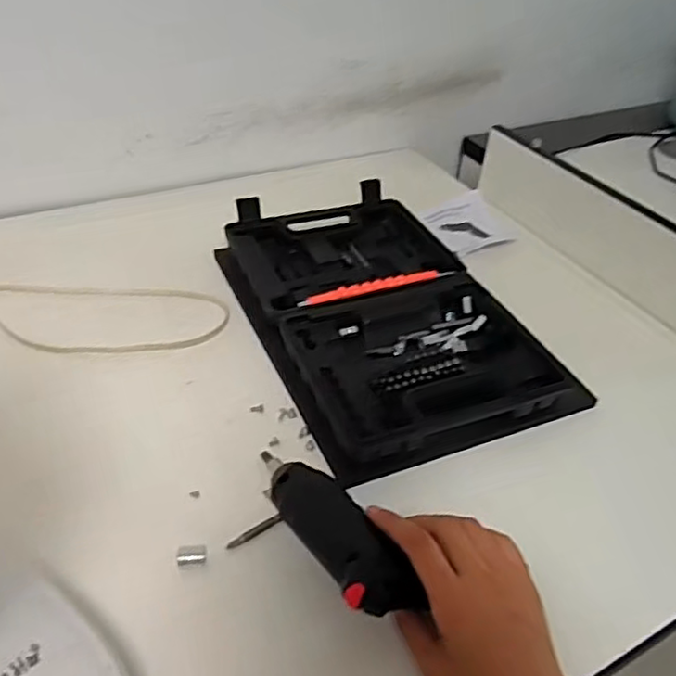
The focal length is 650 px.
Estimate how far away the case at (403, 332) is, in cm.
63.0
